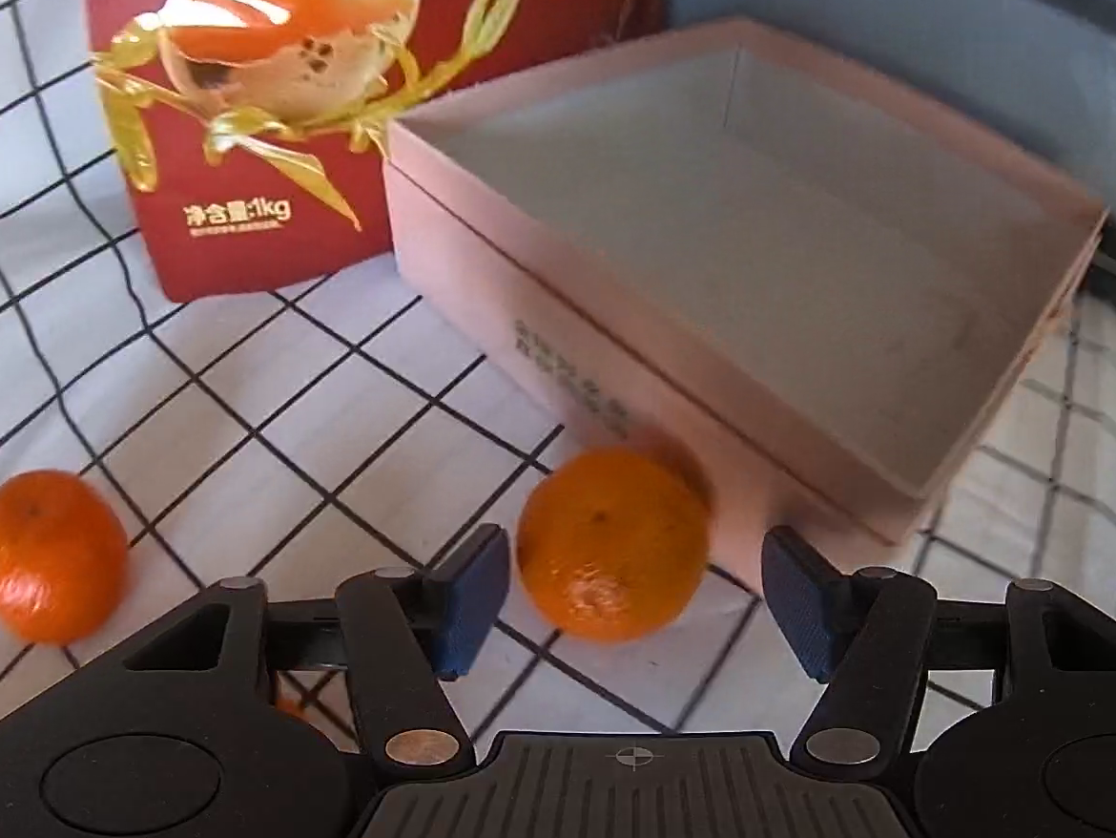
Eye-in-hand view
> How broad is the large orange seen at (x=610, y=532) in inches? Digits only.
1.8
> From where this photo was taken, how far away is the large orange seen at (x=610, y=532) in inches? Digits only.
6.2
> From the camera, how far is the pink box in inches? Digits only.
11.4
